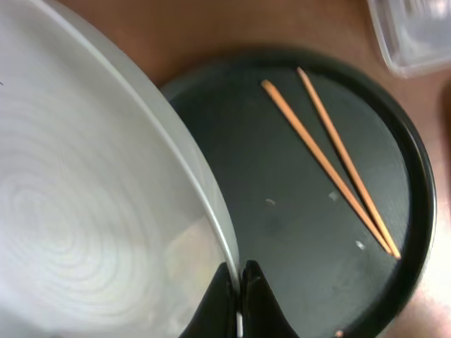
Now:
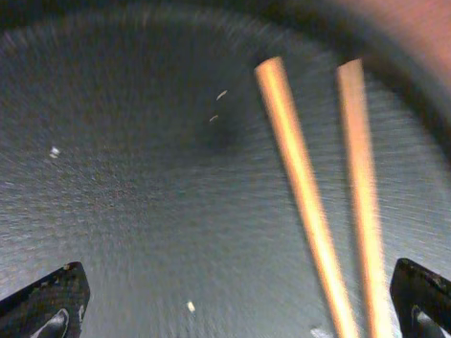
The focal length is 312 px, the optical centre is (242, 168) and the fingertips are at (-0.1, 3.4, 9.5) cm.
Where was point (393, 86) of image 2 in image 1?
[323, 73]
